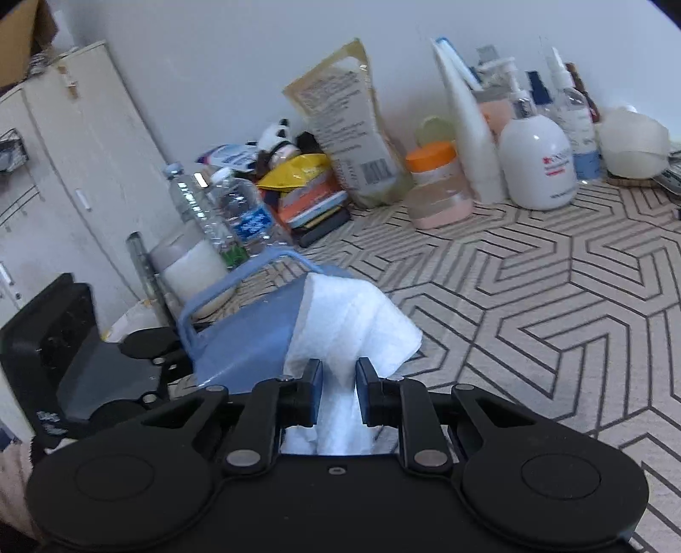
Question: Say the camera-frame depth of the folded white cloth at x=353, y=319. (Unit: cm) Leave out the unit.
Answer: 14.2

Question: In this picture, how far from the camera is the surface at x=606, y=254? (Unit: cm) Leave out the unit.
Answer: 16.8

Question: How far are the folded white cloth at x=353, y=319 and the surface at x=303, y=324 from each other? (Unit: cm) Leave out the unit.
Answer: 2.2

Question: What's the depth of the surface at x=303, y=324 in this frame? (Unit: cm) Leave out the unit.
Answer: 13.9

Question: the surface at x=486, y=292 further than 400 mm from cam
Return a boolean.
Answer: False

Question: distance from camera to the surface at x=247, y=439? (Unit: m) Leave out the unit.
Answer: 0.063

